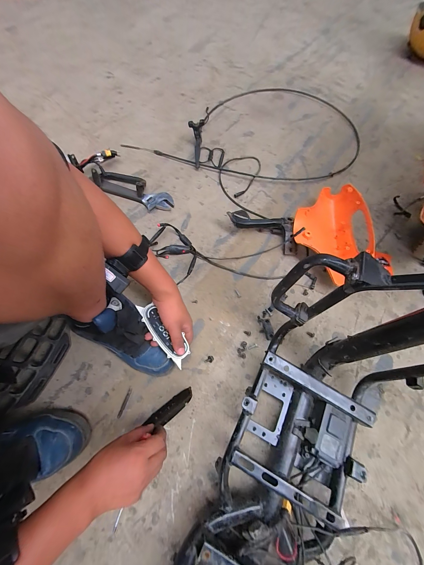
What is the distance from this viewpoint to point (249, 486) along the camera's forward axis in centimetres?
42.4

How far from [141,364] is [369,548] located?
1.747 feet

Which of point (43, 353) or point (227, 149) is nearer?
point (43, 353)

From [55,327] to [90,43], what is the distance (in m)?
1.09

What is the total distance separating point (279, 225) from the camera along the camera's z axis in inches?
24.25

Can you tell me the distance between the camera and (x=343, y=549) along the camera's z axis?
404 mm

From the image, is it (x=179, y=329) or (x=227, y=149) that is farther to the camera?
(x=227, y=149)

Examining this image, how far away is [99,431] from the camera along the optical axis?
1.457ft

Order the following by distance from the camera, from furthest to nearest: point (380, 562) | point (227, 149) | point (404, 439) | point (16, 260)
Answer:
point (227, 149)
point (404, 439)
point (380, 562)
point (16, 260)

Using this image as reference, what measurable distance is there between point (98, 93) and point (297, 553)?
1301 millimetres

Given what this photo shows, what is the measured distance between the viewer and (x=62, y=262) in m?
0.17

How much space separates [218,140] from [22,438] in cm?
90.4

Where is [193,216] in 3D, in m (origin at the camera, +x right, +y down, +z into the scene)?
(-0.055, -0.194, 0.631)

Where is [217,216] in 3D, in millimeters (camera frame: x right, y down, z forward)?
(15, -195, 636)

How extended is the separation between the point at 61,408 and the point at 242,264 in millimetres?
521

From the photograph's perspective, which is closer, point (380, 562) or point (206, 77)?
point (380, 562)

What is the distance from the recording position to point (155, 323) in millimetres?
436

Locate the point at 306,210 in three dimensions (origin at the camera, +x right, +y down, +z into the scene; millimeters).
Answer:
(255, -196, 596)

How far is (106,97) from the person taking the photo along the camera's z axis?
0.76 meters

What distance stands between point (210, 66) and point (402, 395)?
128.7 centimetres

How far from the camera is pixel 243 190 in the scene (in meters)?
0.68

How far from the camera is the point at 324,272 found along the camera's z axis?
59.9 centimetres

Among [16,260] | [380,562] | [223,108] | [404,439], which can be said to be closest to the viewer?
[16,260]
